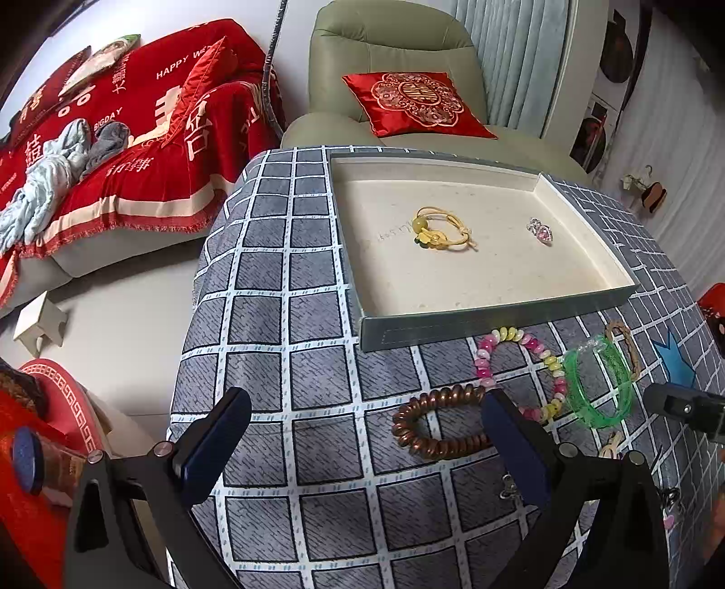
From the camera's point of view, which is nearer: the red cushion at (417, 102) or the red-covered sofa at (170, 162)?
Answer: The red-covered sofa
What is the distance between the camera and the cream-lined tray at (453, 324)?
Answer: 15.4 centimetres
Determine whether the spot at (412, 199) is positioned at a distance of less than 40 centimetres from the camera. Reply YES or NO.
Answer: YES
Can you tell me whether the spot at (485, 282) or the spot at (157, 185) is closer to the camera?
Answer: The spot at (485, 282)
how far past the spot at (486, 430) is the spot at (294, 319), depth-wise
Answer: 8.0 centimetres
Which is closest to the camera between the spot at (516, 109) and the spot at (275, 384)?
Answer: The spot at (275, 384)
